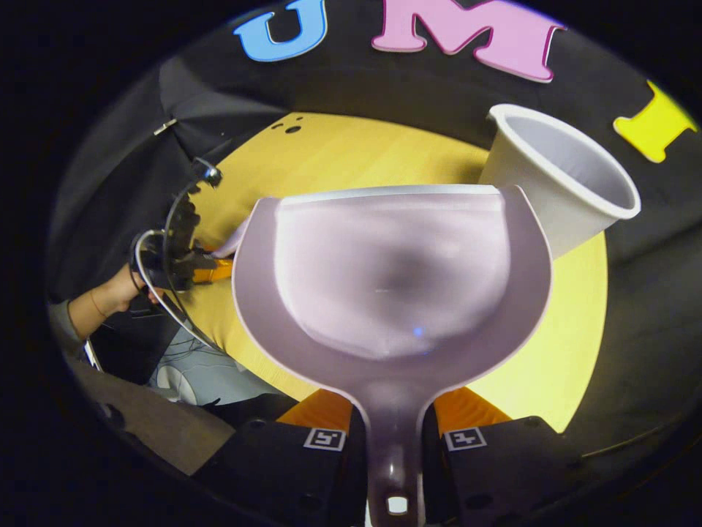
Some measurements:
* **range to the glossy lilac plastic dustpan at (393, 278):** 164 mm.
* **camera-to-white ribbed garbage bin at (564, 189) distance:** 132 mm.
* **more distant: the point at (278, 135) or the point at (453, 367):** The point at (278, 135).
